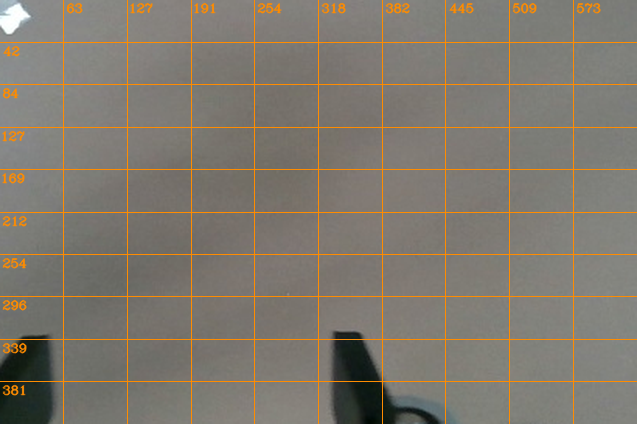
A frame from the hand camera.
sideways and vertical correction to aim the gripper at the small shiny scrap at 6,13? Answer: Left 166 millimetres and up 125 millimetres
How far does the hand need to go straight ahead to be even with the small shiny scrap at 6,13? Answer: 317 millimetres
